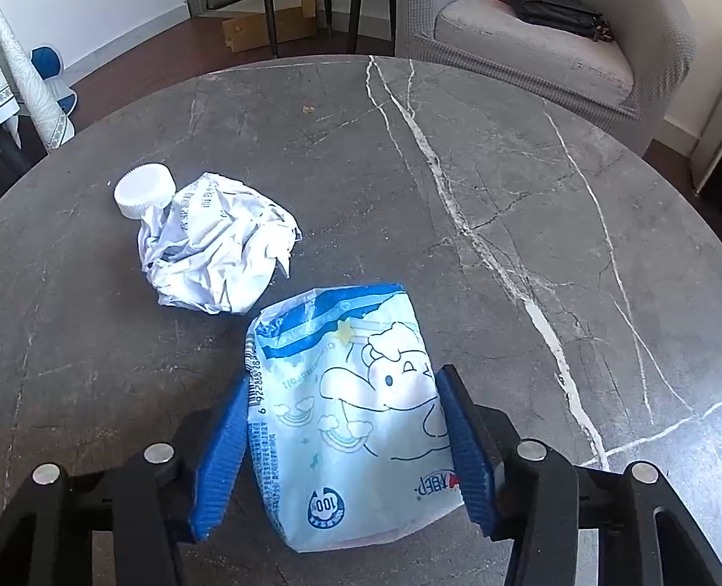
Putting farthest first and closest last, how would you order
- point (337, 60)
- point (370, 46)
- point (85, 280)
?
point (370, 46) > point (337, 60) > point (85, 280)

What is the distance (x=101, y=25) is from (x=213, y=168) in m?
2.103

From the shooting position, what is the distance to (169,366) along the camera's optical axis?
131mm

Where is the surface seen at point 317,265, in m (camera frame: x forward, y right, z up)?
(0.157, -0.017, 0.011)

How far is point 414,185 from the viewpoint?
7.22 inches

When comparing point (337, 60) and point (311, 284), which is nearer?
point (311, 284)

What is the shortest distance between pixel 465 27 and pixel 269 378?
92.0 cm

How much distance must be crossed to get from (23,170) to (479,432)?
879mm

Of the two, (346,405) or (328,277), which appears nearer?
(346,405)

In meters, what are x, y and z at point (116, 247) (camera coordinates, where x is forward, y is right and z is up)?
(0.160, -0.112, 0.019)

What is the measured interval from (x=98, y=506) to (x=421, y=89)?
26.6cm

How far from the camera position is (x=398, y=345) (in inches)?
4.61

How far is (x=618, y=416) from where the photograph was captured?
0.122m

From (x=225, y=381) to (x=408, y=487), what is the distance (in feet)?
0.230

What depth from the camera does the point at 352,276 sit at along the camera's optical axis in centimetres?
15.4

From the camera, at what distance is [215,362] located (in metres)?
0.133

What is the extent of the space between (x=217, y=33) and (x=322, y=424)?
208.2 cm

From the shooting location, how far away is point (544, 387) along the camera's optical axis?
130 mm

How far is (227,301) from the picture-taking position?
124 millimetres

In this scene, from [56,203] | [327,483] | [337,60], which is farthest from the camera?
[337,60]

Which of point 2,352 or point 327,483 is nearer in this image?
point 327,483

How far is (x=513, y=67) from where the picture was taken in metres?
0.753

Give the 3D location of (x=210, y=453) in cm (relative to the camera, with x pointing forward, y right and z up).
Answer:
(7.9, -3.2, -3.6)
